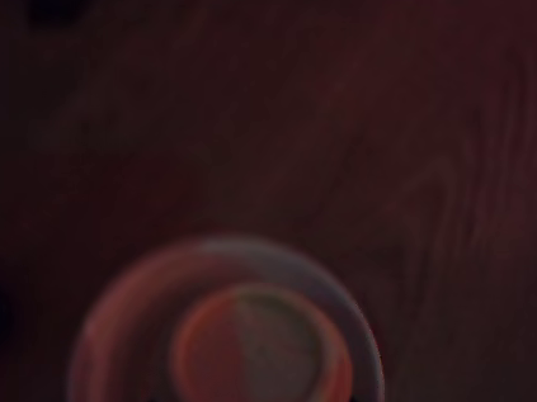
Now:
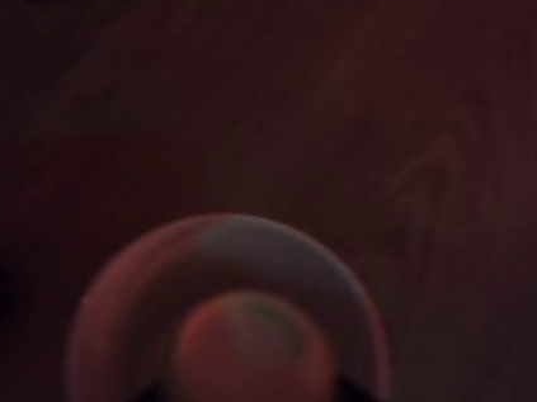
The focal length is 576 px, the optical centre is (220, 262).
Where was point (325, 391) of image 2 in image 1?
moved
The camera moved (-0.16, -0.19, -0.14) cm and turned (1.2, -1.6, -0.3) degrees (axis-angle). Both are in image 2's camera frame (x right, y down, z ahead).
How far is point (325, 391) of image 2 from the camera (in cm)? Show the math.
Same point in image 1: it moved, so can't triangulate
Estimated depth: about 12.8 cm
